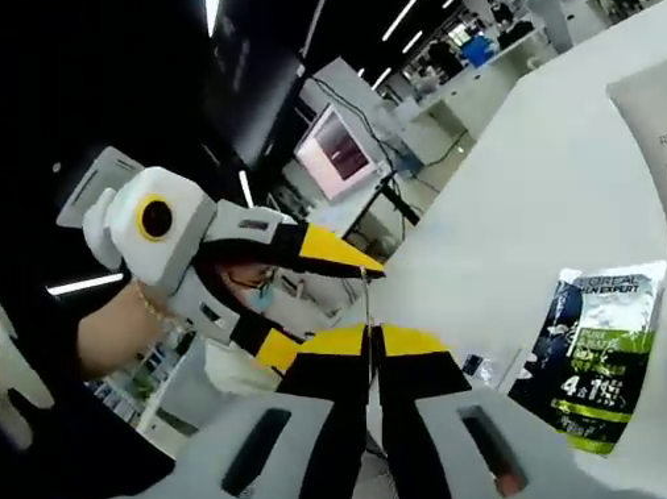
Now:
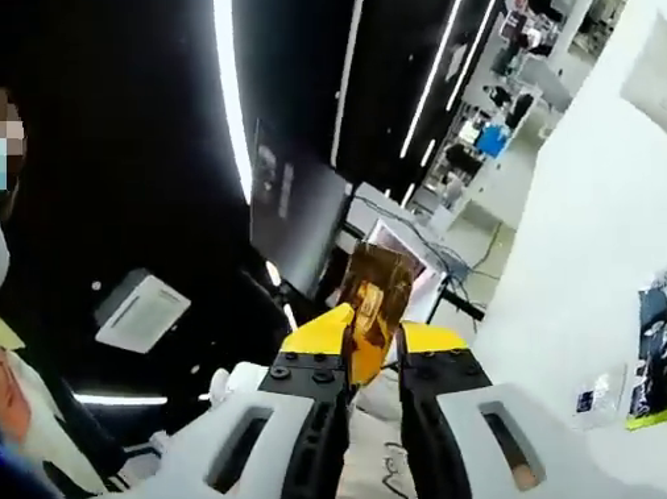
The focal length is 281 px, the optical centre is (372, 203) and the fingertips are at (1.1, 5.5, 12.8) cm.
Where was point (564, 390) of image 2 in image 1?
[459, 343]
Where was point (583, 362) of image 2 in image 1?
[482, 325]
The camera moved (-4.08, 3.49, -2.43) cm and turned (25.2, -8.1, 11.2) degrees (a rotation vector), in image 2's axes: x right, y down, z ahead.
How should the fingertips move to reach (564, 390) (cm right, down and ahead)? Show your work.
Same point in image 1: (459, 343)
Lens distortion: too large to triangulate
Estimated depth ≈ 20.3 cm
Right of the camera ≈ 21.5 cm
Down from the camera ≈ 21.0 cm
From the fingertips = (right, down, depth) - fingertips = (21.5, 21.0, 20.3) - (1.1, 5.5, 12.8) = (20.4, 15.5, 7.5) cm
Is that point where the fingertips would close? no
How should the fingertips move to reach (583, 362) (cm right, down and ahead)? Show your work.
Same point in image 1: (482, 325)
Lens distortion: too large to triangulate
Estimated depth ≈ 20.8 cm
Right of the camera ≈ 23.7 cm
Down from the camera ≈ 18.0 cm
From the fingertips = (right, down, depth) - fingertips = (23.7, 18.0, 20.8) - (1.1, 5.5, 12.8) = (22.6, 12.5, 8.0) cm
Is that point where the fingertips would close? no
